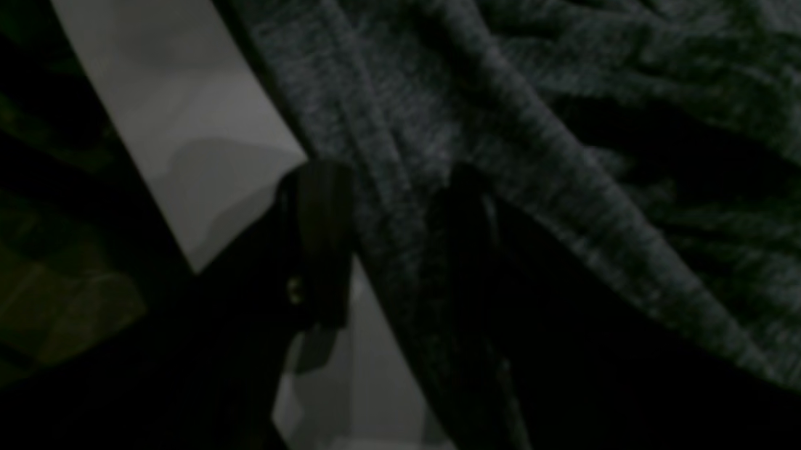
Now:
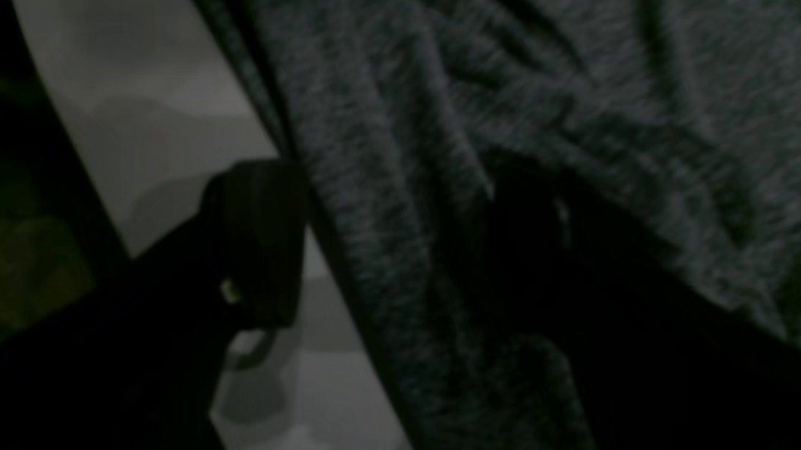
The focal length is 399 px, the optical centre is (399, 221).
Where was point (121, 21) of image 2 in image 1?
[167, 31]
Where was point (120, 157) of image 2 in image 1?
[173, 159]
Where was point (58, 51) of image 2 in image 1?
[110, 67]
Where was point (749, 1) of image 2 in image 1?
out of view
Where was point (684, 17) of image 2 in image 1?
out of view
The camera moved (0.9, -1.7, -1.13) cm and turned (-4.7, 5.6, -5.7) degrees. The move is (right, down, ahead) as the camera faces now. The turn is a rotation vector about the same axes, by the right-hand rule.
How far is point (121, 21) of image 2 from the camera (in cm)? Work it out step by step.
In image 1: (167, 31)
Lens distortion: small
With the camera's turn undone = (167, 31) rotated by (4.7, -5.6, 5.7) degrees = (123, -52)
Disparity in y = -52 - 21 = -73 px
Pixels from centre = -52 - 221 = -273 px
Depth = (focal length * move down - pixels from centre * move ahead) / disparity = (399 * (-1.7) - (-273) * (-1.13)) / (-73) = (-678.3 - 308.49) / (-73) = -986.79 / (-73) = 13.5 cm
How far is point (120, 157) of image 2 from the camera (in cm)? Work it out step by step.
In image 1: (173, 159)
Lens distortion: small
With the camera's turn undone = (173, 159) rotated by (4.7, -5.6, 5.7) degrees = (123, 94)
Disparity in y = 94 - 157 = -63 px
Pixels from centre = 94 - 221 = -127 px
Depth = (focal length * move down - pixels from centre * move ahead) / disparity = (399 * (-1.7) - (-127) * (-1.13)) / (-63) = (-678.3 - 143.51) / (-63) = -821.81 / (-63) = 13.0 cm
